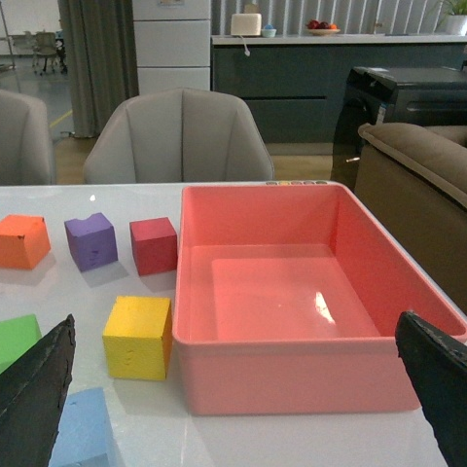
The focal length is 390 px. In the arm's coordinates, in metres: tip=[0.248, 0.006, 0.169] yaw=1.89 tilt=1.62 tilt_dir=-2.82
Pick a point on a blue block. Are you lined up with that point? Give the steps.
Blue block: pixel (85, 442)
Where the gripper would land if it went straight down: below the picture
Gap right in the picture ≈ -0.090 m
Gap up in the picture ≈ 0.103 m
Picture right, in the arm's axes = (cos(yaw), sin(yaw)) = (cos(1.89), sin(1.89)) = (-0.314, 0.949)
Picture up, in the arm's axes = (-sin(yaw), cos(yaw)) = (-0.949, -0.314)
Move = gap right × picture right + gap up × picture up = -0.090 × (-0.314, 0.949) + 0.103 × (-0.949, -0.314) = (-0.069, -0.118) m
New position = tip + move = (0.248, 0.006) + (-0.069, -0.118) = (0.179, -0.112) m
Length of the move = √((-0.069)² + (-0.118)²) = 0.137 m
Lined up (within 0.02 m)? 0.137 ≥ 0.02, so no
